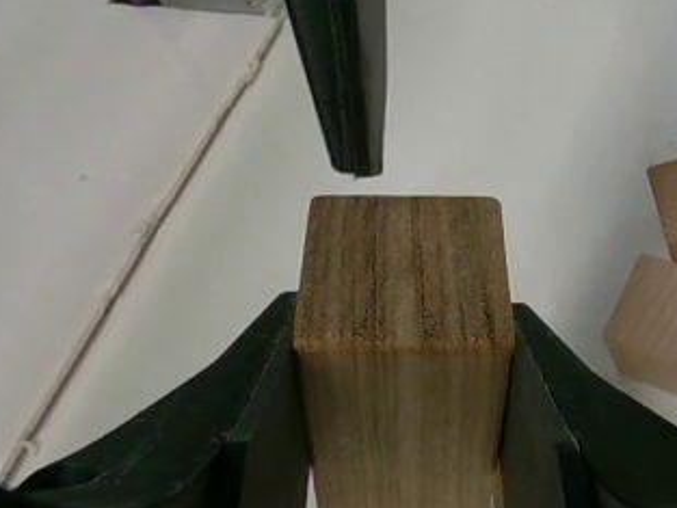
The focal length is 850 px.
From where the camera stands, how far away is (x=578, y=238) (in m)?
0.297

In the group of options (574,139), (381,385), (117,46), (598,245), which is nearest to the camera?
(381,385)

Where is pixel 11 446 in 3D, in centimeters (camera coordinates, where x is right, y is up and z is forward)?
(-13.2, -7.8, 36.1)

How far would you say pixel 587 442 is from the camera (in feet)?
0.280

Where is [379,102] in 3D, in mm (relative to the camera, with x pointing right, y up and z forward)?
(6, 21, 119)

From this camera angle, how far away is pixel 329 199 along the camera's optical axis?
0.438 feet

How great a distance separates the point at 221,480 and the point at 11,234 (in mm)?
379

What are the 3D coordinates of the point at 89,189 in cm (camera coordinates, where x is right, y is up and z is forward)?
(-11.9, 3.2, 42.0)

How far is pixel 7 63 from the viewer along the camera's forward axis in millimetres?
507

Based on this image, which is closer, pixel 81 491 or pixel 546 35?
pixel 81 491

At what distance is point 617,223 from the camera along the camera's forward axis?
0.293m

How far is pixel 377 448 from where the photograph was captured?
0.131 meters

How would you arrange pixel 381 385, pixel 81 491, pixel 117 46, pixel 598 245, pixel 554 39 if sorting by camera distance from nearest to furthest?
pixel 81 491
pixel 381 385
pixel 598 245
pixel 554 39
pixel 117 46

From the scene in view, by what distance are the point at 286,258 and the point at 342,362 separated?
0.236 meters

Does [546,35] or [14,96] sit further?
[14,96]

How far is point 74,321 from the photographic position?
14.98 inches

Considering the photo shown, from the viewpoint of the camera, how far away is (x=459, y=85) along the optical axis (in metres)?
0.357

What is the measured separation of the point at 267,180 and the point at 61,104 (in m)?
0.152

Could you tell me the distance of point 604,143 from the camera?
311mm

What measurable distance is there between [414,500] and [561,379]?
1.91 inches

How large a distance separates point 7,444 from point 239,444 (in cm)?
30.7

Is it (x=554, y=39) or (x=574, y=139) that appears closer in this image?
(x=574, y=139)

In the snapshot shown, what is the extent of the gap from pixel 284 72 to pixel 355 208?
0.290 meters
